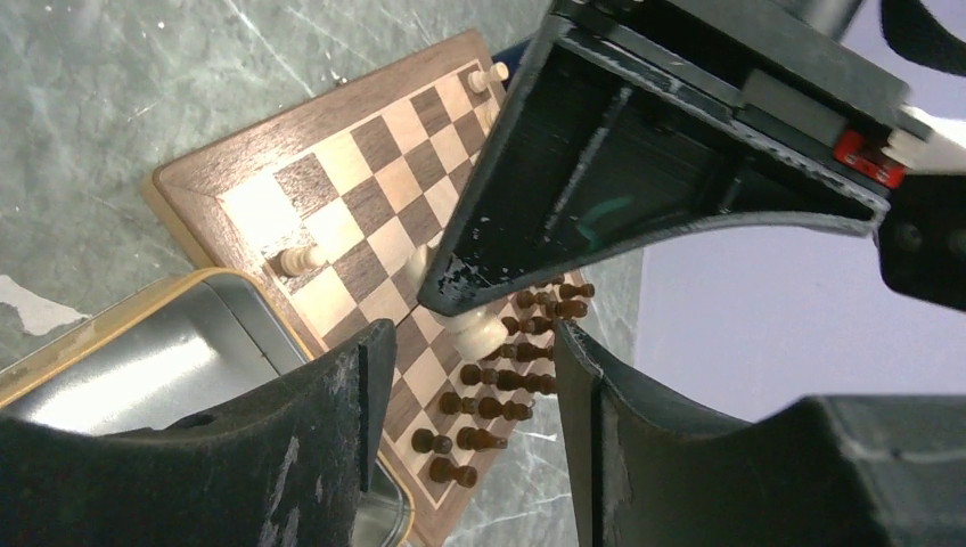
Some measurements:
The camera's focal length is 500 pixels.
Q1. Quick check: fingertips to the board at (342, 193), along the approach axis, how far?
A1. 5.8 inches

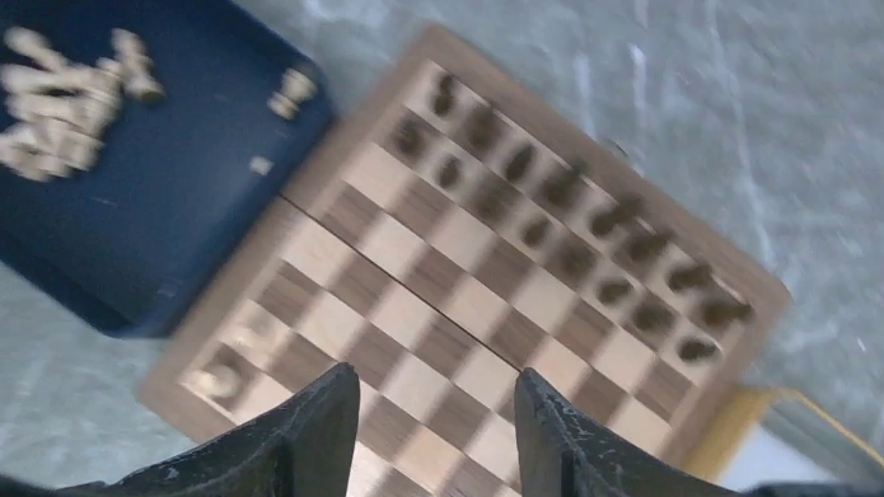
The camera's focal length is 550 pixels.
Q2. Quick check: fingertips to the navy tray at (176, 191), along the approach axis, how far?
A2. 7.5 inches

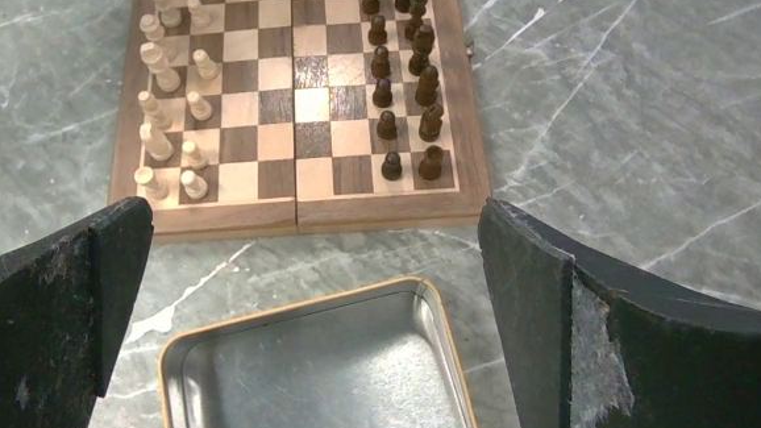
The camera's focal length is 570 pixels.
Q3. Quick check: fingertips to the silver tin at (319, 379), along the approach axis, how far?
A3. 1.7 inches

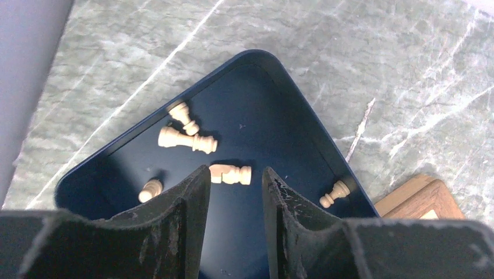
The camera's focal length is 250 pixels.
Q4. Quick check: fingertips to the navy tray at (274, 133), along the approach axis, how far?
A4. 2.8 inches

